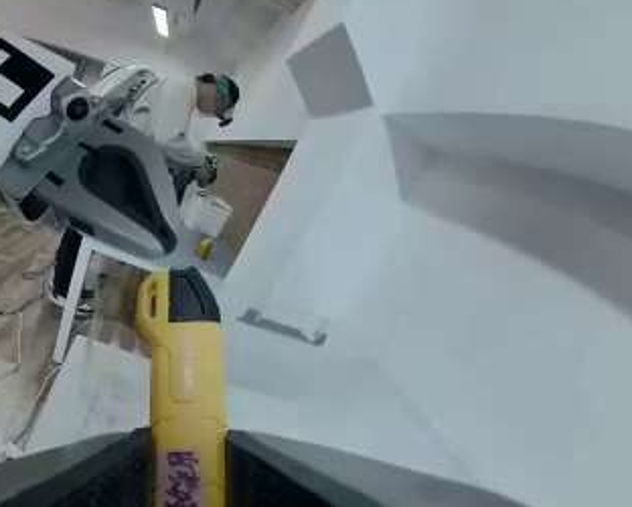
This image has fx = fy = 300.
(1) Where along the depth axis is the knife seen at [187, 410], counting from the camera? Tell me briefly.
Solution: The distance between the lens and the knife seen at [187, 410] is 8.9 cm.
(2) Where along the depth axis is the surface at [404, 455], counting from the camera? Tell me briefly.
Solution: The distance between the lens and the surface at [404, 455] is 52.0 cm.
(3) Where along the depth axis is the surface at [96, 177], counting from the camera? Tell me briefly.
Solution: The distance between the lens and the surface at [96, 177] is 18.7 cm.
